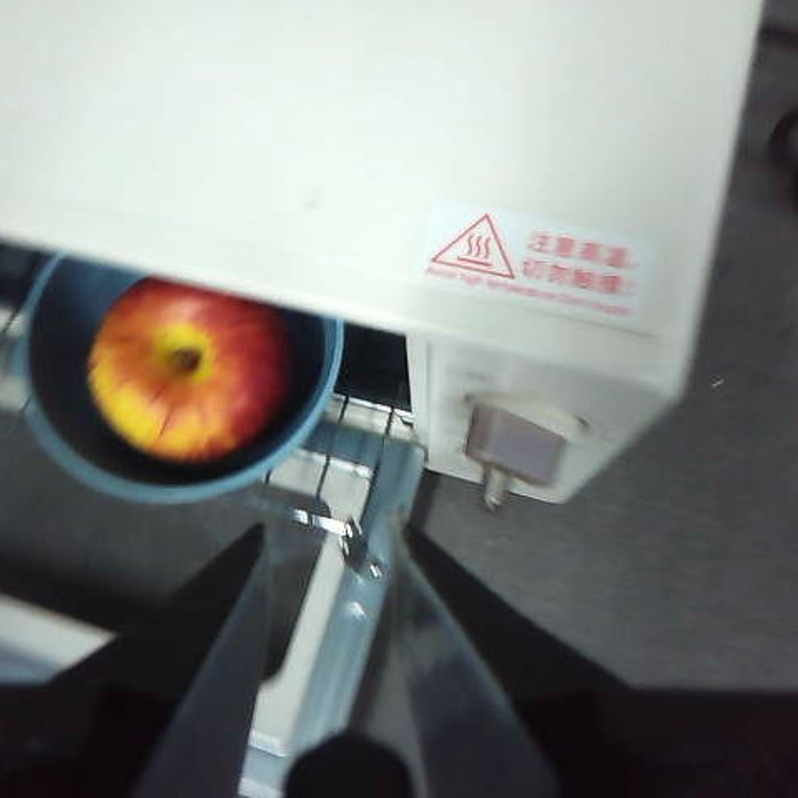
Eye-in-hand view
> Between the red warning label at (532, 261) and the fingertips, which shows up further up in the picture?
the red warning label at (532, 261)
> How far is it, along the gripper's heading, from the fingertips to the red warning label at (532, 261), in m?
0.069 m
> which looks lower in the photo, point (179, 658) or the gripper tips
point (179, 658)
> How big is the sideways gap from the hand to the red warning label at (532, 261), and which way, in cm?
right 4.8 cm
